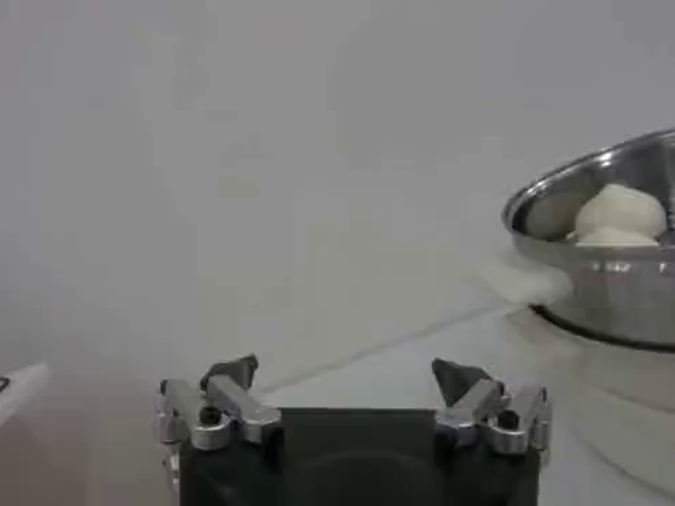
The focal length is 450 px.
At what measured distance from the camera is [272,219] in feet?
2.147

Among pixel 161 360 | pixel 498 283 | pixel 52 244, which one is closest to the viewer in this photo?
pixel 498 283

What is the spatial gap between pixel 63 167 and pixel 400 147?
18.41 inches

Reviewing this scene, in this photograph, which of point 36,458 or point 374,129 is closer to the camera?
point 374,129

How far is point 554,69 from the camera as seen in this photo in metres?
0.609

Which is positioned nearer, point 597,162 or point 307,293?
point 597,162

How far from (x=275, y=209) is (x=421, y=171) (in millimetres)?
214

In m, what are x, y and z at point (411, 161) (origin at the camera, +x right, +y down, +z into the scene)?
(0.103, -0.128, 0.639)

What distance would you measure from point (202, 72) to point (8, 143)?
28.6 cm

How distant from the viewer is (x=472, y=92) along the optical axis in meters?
0.614

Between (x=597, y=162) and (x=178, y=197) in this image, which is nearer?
(x=597, y=162)

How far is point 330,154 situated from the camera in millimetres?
629

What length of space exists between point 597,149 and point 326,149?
0.382 metres

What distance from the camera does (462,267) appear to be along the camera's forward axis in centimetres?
69.2

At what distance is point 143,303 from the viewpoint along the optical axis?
68.4cm

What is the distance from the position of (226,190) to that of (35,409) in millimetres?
498

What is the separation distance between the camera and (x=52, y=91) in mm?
583

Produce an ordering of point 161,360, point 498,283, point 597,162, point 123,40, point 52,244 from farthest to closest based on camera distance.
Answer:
point 161,360
point 52,244
point 123,40
point 597,162
point 498,283

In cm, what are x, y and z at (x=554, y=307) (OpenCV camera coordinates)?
(16.5, 4.1, 34.8)

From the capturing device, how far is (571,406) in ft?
1.358

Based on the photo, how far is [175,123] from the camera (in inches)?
23.79

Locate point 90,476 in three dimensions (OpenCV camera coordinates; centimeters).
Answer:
(-43.7, 39.4, 78.1)

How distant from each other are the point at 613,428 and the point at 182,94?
597mm
